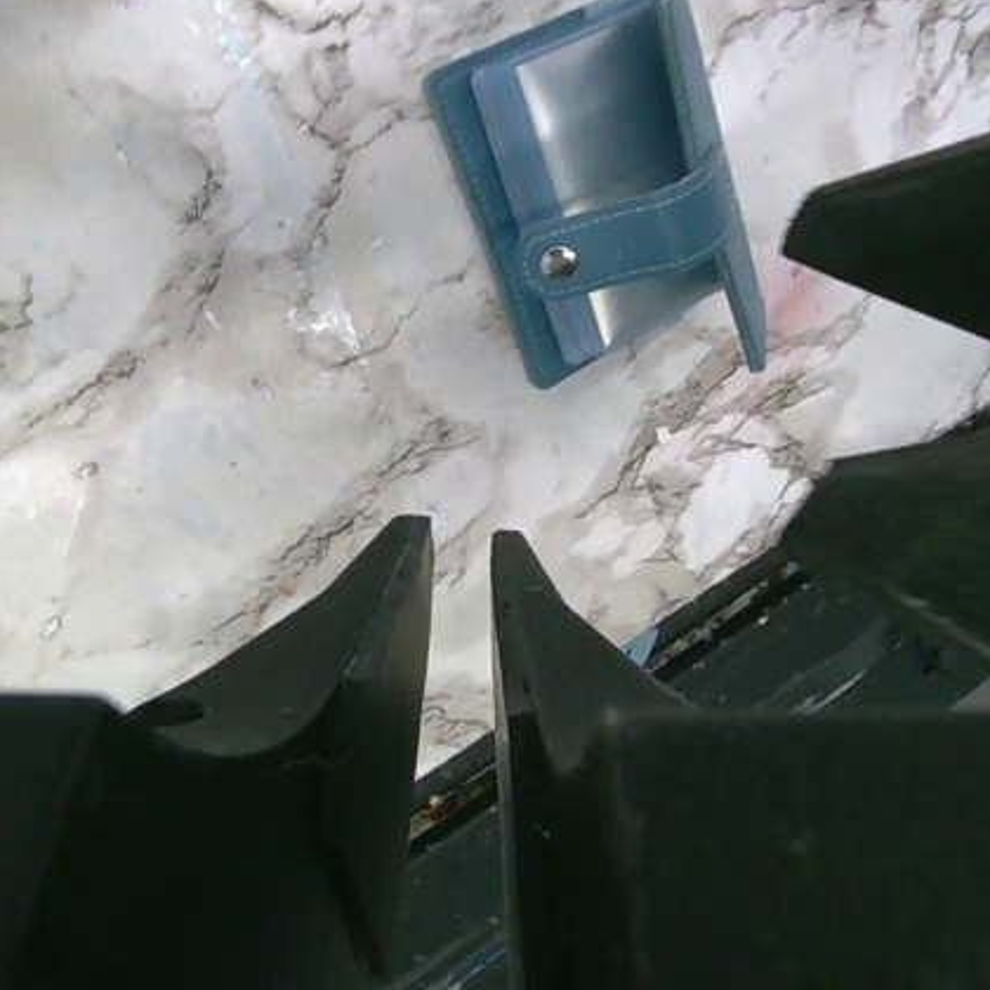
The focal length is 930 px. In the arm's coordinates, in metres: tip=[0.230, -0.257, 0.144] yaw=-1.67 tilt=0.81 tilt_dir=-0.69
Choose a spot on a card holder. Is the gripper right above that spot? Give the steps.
Card holder: at (583, 130)
Going straight down, the gripper lands at: (239, 413)
Gap right in the picture: about 0.101 m
Gap up in the picture: about 0.078 m
Picture right, in the arm's axes = (cos(yaw), sin(yaw)) = (cos(-1.67), sin(-1.67)) = (-0.099, -0.995)
Picture up, in the arm's axes = (-sin(yaw), cos(yaw)) = (0.995, -0.099)
Move = gap right * picture right + gap up * picture up = 0.101 * (-0.099, -0.995) + 0.078 * (0.995, -0.099) = (0.068, -0.108) m
New position = tip + move = (0.230, -0.257) + (0.068, -0.108) = (0.298, -0.365) m
Distance to move = sqrt(0.068^2 + (-0.108)^2) = 0.128 m
Lined up (within 0.02 m)? 0.128 >= 0.02, so no
